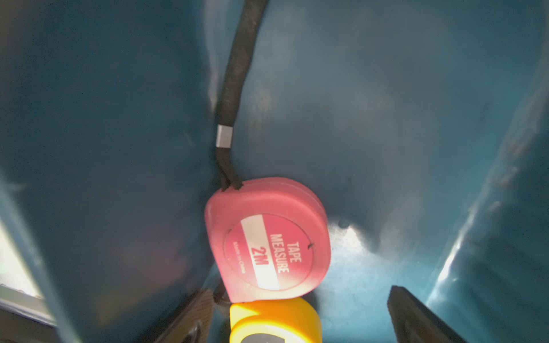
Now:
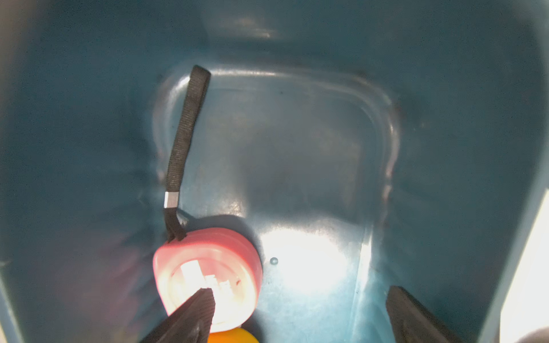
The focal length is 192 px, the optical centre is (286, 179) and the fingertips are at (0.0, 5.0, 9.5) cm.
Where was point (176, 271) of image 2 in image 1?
[235, 227]
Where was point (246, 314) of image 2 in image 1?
[313, 282]
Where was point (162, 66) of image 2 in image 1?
out of view
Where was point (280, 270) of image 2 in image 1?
[350, 234]
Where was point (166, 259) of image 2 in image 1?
[221, 212]
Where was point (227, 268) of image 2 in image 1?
[298, 228]
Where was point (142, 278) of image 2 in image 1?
[191, 233]
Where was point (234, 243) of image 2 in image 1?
[307, 199]
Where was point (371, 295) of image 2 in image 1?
[460, 273]
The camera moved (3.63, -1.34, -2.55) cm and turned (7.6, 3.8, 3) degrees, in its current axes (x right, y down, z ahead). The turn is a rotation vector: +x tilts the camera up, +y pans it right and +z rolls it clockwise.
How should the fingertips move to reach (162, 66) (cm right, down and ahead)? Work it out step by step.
Match in image 1: out of view, so can't triangulate
Estimated depth ≈ 10.3 cm
Right of the camera ≈ -6.7 cm
Down from the camera ≈ -5.7 cm
From the fingertips = (right, down, depth) - fingertips = (-6.7, -5.7, 10.3) - (0.0, 5.0, 9.5) = (-6.7, -10.7, 0.8) cm
Would the fingertips close on that exact spot? no
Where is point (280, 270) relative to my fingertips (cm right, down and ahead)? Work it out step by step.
Match in image 1: (350, 234)
Lens distortion: small
With the camera's turn undone = (350, 234) rotated by (-7.6, -3.8, -3) degrees = (342, 258)
Disparity in x = 342 - 280 = 62 px
Pixels from centre = 342 - 286 = 56 px
Depth = (focal length × move right - pixels from centre × move ahead) / disparity = (192 × 3.63 - 56 × (-2.55)) / 62 = (696.96 - (-142.8)) / 62 = 839.76 / 62 = 13.5 cm
Right of the camera ≈ -0.4 cm
Down from the camera ≈ 5.9 cm
From the fingertips = (right, down, depth) - fingertips = (-0.4, 5.9, 13.5) - (0.0, 5.0, 9.5) = (-0.4, 0.9, 4.0) cm
Would the fingertips close on that exact spot? no
